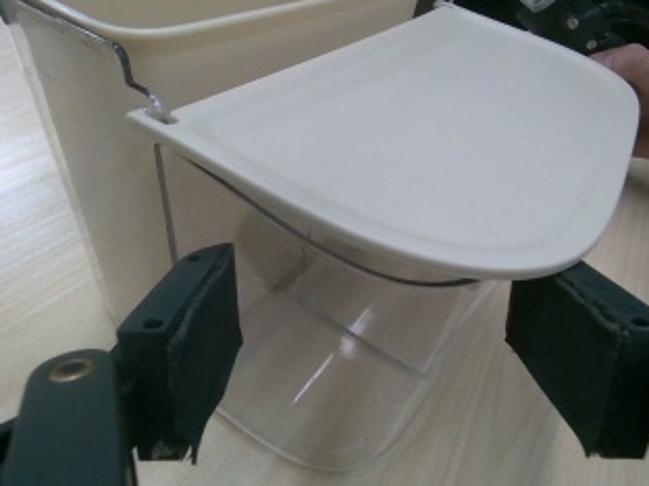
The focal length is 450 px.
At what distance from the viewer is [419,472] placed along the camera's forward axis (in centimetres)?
17.0

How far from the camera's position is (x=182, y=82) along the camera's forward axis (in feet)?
0.328

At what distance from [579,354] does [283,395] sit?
13.2 centimetres

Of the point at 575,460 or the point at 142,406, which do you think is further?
the point at 575,460

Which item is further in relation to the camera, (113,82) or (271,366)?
(271,366)

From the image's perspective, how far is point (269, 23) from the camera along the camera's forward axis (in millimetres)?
116

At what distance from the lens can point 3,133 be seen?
0.291 m

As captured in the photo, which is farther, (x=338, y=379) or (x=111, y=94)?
(x=338, y=379)

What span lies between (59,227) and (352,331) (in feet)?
0.533

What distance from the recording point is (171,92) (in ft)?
0.325

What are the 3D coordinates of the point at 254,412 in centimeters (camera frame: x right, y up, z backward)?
(-2.7, -6.7, -17.8)

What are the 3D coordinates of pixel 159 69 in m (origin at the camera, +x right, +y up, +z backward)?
(-0.035, 0.037, -0.096)

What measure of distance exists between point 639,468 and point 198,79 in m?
0.221

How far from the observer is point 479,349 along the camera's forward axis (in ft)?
0.714

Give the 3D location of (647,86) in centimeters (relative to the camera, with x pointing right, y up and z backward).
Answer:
(20.5, 10.0, -28.2)

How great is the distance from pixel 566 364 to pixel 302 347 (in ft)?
0.451

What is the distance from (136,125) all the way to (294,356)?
13.1 centimetres

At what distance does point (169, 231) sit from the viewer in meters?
0.111

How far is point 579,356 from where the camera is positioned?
2.97 inches

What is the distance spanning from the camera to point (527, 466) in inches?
6.98

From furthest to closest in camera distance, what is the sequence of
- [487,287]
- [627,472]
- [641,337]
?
[487,287] > [627,472] > [641,337]

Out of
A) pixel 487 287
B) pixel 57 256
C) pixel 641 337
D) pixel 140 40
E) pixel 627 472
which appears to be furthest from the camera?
pixel 487 287
